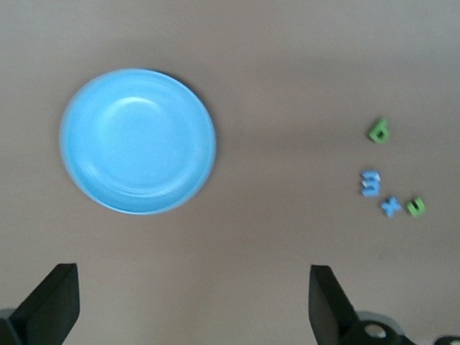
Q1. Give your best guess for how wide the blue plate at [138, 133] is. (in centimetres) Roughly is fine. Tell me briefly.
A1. Probably around 20 centimetres.

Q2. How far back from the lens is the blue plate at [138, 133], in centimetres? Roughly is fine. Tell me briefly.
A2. That's 54 centimetres.

